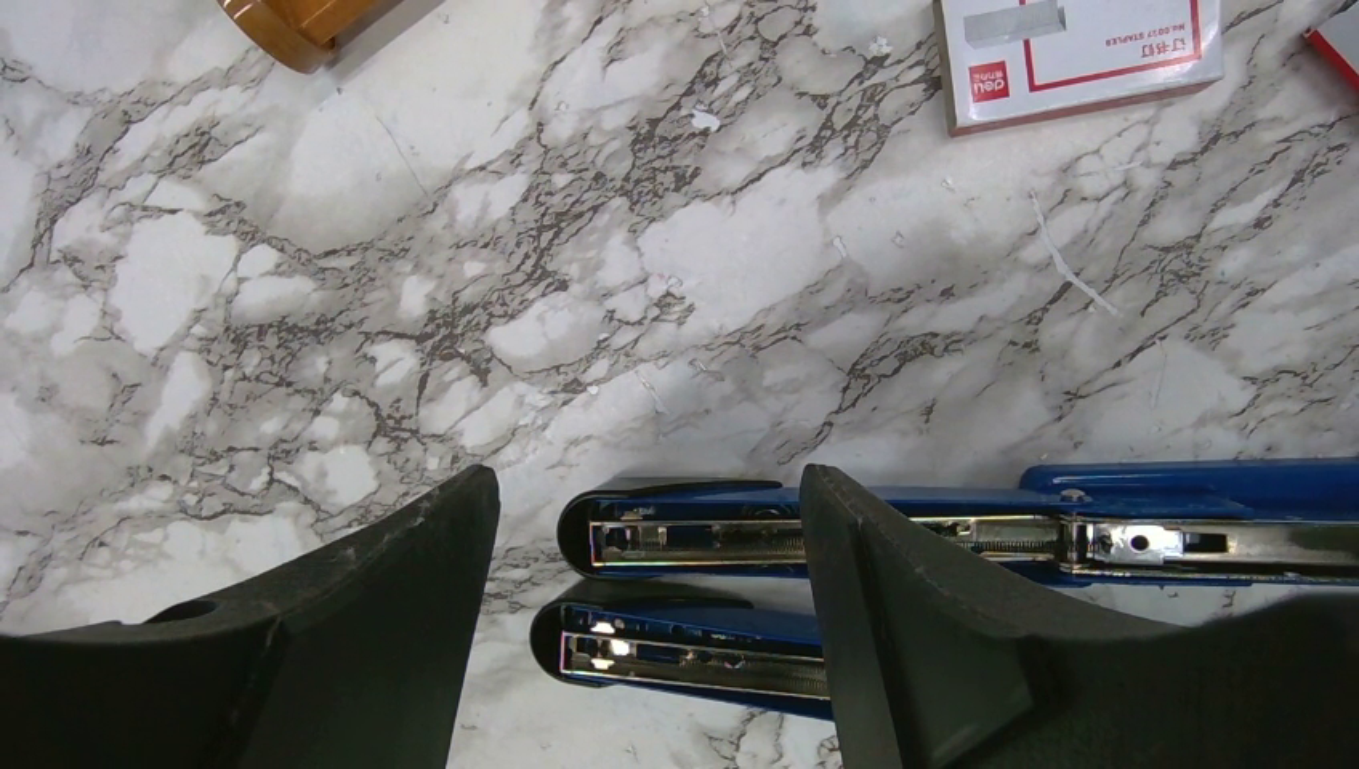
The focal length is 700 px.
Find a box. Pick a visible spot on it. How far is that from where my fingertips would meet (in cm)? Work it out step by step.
Where the fingertips would meet: pixel (651, 480), depth ≈ 14.9 cm
Box: pixel (1045, 56), depth ≈ 18.7 cm
Ahead = object depth − fingertip depth = 18.7 − 14.9 = 3.8 cm
Right of the fingertips ≈ 10.5 cm
Down from the fingertips ≈ -11.0 cm
Straight-line distance = √(ahead² + right² + down²) = √(3.8² + 10.5² + (-11.0)²) = 15.7 cm
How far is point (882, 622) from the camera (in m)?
0.093
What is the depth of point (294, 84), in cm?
23.4
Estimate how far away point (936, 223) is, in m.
0.206
